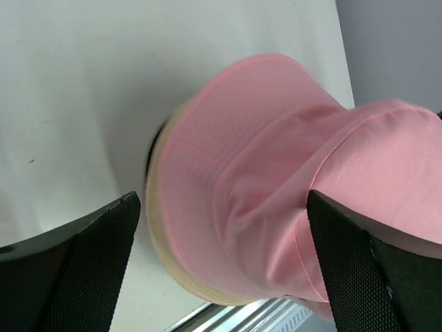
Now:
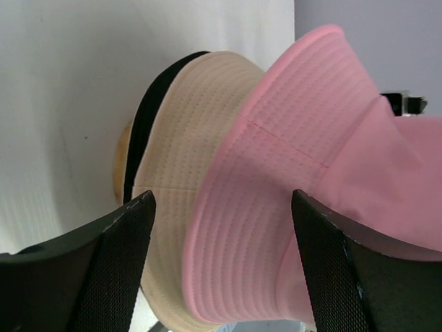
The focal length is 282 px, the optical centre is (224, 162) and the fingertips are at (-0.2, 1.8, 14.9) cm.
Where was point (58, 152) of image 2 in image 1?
[108, 168]
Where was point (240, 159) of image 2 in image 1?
[170, 164]
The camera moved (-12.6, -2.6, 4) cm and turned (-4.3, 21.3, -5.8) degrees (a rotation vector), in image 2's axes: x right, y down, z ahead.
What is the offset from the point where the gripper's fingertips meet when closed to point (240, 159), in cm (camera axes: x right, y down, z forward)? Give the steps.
In image 1: (170, 164)
Lens distortion: small
With the camera's turn undone = (170, 164) rotated by (4.3, -21.3, 5.8) degrees = (48, 129)
Disparity in x = 48 − 240 = -192 px
Pixels from centre = 48 − 224 = -176 px
Depth = (focal length × move right − pixels from centre × move ahead) ÷ disparity = (282 × (-12.6) − (-176) × 4) ÷ (-192) = (-3553.2 − (-704)) ÷ (-192) = -2849.2 ÷ (-192) = 14.8 cm
Right of the camera = (x − centre x) × depth ÷ focal length = (240 − 224) × 14.8 ÷ 282 = 0.8 cm
Down from the camera = (y − centre y) × depth ÷ focal length = (159 − 162) × 14.8 ÷ 282 = -0.2 cm
Offset = (right, down, depth) − fingertips = (0.8, -0.2, 14.8) − (-0.2, 1.8, 14.9) = (1.0, -2.0, -0.1) cm
Would closing now pinch that exact spot? maybe
